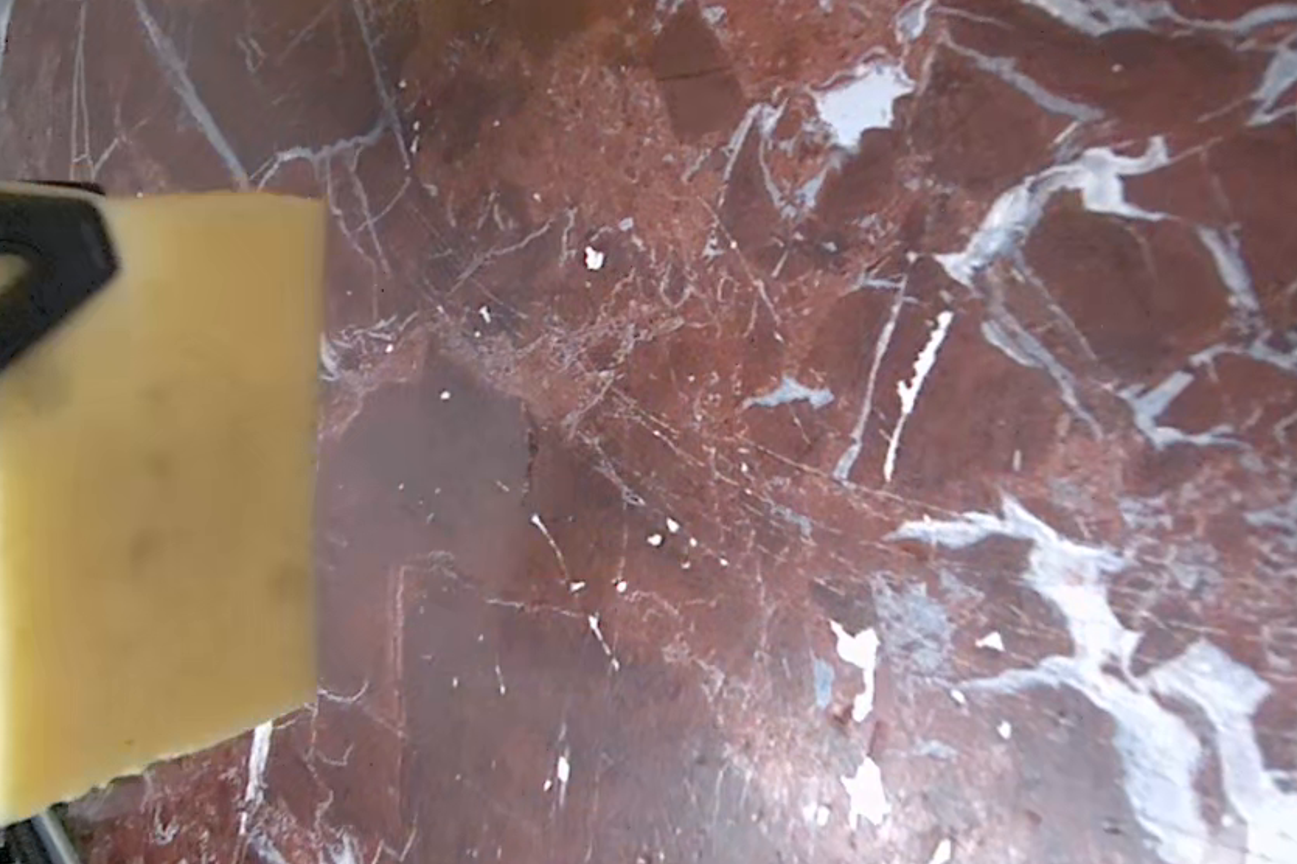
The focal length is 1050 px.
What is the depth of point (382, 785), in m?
0.294
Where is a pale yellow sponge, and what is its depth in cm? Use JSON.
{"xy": [139, 498], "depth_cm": 21.4}
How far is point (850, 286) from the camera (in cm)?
20.9
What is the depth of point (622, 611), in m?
0.241
